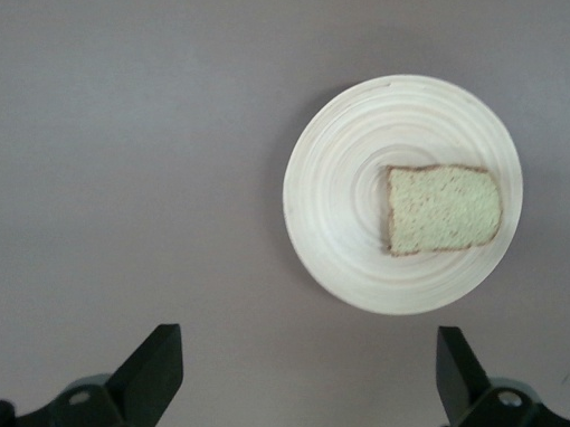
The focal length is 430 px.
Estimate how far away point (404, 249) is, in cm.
55.7
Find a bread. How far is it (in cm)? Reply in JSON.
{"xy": [446, 206], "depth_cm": 55.0}
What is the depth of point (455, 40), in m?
0.560
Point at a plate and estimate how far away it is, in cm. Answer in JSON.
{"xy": [408, 121], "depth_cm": 54.6}
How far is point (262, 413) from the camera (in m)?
0.609
